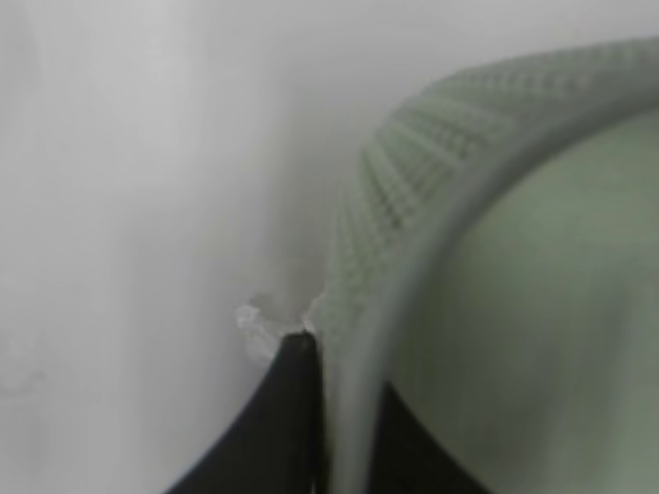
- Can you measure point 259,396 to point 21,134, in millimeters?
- 138 mm or so.
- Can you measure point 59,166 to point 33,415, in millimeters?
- 88 mm or so.
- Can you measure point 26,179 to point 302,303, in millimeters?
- 96 mm or so.
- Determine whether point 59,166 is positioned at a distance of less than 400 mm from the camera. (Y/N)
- Y.
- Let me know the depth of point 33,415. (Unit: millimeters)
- Close to 217 mm.
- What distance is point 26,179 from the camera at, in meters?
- It's about 0.19 m away.
